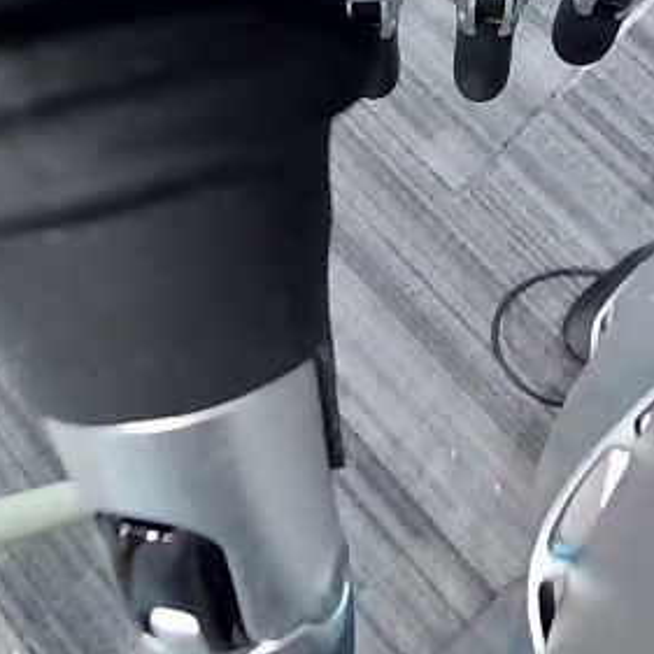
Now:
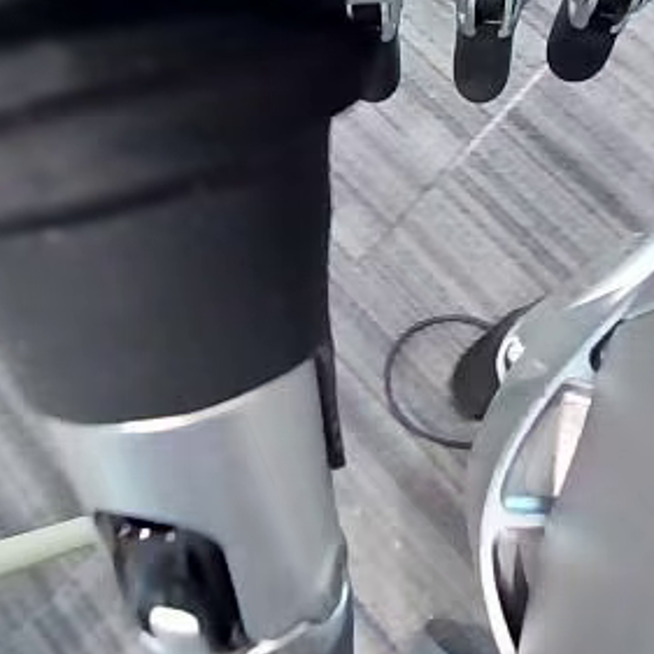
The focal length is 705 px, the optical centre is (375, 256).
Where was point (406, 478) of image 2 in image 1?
[506, 419]
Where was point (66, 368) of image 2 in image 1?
on the gripper
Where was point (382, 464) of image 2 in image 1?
[481, 405]
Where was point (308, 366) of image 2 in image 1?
on the gripper
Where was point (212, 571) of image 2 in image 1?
on the gripper
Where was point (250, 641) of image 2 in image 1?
on the gripper
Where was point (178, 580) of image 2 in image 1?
on the gripper
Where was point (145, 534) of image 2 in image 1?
on the gripper
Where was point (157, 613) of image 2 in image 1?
on the gripper
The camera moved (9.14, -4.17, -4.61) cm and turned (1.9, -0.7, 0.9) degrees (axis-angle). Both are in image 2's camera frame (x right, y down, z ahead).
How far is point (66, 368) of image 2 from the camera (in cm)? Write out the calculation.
Same point in image 1: it moves with the camera, so can't triangulate
Depth: about 6.2 cm
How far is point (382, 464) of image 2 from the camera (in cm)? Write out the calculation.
Same point in image 1: (481, 405)
Lens distortion: small
Without the rotation = (481, 405) rotated by (-1.9, 0.7, -0.9) degrees = (493, 428)
Shift in x = 493 - 382 = 111 px
Pixels from centre = 493 - 375 = 118 px
Depth = (focal length * move right - pixels from centre * move ahead) / shift = (705 * 9.14 - 118 * (-4.61)) / 111 = (6443.7 - (-543.98)) / 111 = 6987.68 / 111 = 63.0 cm
